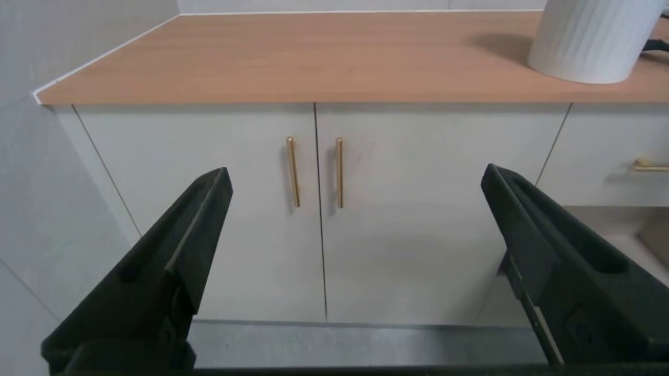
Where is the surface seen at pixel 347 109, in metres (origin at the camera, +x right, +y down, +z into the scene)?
(0.019, -0.116, 0.483)

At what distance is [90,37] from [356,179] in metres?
0.510

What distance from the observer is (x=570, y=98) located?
1.499 ft

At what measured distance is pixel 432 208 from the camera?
0.605 m

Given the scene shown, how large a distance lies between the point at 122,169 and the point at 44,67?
17.5 cm

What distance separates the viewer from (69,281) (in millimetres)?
545

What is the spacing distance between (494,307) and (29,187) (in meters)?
0.907

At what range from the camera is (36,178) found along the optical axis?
476 mm

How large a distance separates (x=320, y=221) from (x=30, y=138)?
446mm

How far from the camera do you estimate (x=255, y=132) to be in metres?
0.510

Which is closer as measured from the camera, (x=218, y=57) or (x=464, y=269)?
(x=218, y=57)

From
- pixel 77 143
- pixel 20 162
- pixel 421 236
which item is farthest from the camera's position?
pixel 421 236

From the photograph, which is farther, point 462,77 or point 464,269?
point 464,269

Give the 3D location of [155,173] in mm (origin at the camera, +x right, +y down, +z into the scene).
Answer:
(-296, -29, 565)

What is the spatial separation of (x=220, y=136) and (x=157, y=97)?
9.7cm

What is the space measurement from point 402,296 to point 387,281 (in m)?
0.070

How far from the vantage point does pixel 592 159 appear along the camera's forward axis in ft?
1.749

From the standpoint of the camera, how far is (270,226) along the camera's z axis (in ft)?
2.112

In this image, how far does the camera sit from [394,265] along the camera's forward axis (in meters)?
0.717

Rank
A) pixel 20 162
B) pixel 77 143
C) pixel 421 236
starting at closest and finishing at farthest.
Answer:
pixel 20 162, pixel 77 143, pixel 421 236

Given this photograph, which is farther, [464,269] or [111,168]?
[464,269]

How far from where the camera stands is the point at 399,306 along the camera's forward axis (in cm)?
82.2

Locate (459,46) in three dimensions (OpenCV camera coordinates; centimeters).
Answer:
(23.1, -26.7, 62.7)
